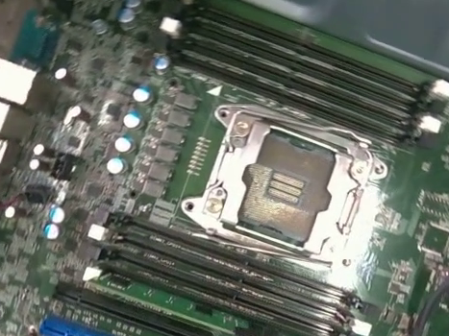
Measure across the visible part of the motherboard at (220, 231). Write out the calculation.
Actual span: about 25.4 cm
Edge pixels: (9, 188), (445, 278)
Span in the image = sqrt((445 - 9)^2 + (278 - 188)^2) = 445 px
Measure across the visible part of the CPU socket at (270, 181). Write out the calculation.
Actual span: about 8.4 cm
Edge pixels: (214, 166), (359, 207)
Span in the image = sqrt((359 - 214)^2 + (207 - 166)^2) = 151 px
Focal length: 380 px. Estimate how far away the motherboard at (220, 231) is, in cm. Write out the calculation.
Distance = focal length * actual span / span in the image = 380 * 25.4 / 445 = 21.7 cm
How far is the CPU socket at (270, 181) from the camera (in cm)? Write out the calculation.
Distance = focal length * actual span / span in the image = 380 * 8.4 / 151 = 21.1 cm
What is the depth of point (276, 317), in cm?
21.4
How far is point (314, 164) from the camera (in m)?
0.213
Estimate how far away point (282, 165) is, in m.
0.213
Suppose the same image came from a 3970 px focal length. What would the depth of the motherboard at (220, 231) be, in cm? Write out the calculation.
Distance = focal length * actual span / span in the image = 3970 * 25.4 / 445 = 226.6 cm
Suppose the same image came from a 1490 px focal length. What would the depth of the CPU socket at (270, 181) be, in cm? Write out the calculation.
Distance = focal length * actual span / span in the image = 1490 * 8.4 / 151 = 82.9 cm
